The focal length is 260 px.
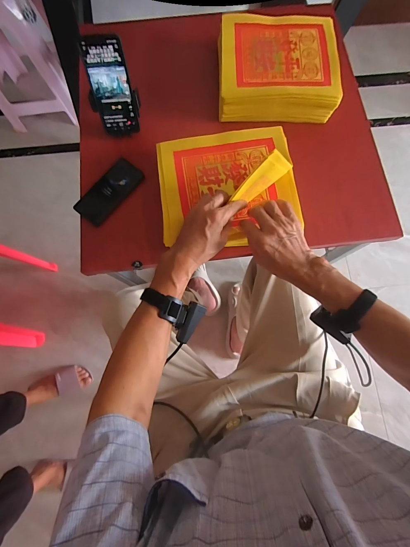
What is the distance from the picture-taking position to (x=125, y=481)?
25.3 cm

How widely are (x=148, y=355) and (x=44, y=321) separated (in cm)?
88.1

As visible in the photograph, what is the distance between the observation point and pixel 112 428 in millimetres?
298

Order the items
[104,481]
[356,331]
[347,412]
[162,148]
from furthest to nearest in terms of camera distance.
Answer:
[162,148] → [347,412] → [356,331] → [104,481]

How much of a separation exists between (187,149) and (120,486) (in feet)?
1.782

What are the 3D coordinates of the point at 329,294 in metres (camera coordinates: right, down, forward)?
(0.192, 0.033, 0.394)

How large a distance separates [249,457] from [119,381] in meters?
0.181

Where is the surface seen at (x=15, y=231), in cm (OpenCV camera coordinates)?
(-82.1, -18.0, 111.1)

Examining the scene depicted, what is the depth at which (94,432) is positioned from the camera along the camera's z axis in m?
0.294

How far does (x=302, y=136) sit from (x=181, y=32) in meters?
0.404

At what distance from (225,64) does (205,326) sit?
2.652 feet

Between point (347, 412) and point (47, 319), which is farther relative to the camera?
point (47, 319)

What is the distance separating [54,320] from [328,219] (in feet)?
3.467

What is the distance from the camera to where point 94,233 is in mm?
549

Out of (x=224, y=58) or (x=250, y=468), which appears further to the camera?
(x=224, y=58)

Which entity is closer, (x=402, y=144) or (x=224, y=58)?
(x=224, y=58)

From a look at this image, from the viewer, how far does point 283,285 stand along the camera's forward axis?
56.1 cm

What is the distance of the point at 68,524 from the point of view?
22.2 centimetres

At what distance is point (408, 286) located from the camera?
109.4 centimetres

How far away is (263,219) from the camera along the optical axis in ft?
1.395

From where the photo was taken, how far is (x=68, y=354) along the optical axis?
41.52 inches

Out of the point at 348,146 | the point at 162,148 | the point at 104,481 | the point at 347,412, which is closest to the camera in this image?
the point at 104,481

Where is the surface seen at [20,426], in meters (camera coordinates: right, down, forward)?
(-0.671, 0.556, 0.928)
